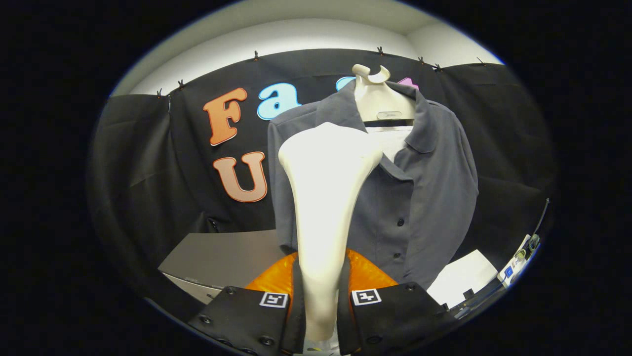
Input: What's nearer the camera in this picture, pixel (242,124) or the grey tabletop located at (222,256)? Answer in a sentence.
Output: Between the grey tabletop located at (222,256) and pixel (242,124), the nearer to the camera turns out to be the grey tabletop located at (222,256).
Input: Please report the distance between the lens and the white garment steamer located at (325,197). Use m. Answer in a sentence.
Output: The depth of the white garment steamer located at (325,197) is 0.107 m.
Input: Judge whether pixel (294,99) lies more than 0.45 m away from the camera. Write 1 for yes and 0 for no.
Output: 1
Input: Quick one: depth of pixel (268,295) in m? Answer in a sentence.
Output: In this image, the depth of pixel (268,295) is roughly 0.062 m.
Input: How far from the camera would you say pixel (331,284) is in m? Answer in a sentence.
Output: As far as I can tell, pixel (331,284) is 0.097 m from the camera.
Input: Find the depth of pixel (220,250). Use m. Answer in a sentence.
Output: As far as I can tell, pixel (220,250) is 0.436 m from the camera.
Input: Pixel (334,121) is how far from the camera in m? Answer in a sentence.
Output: In this image, the depth of pixel (334,121) is roughly 0.245 m.
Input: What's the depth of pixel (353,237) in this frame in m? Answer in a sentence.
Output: Along the camera's viewing axis, pixel (353,237) is 0.282 m out.
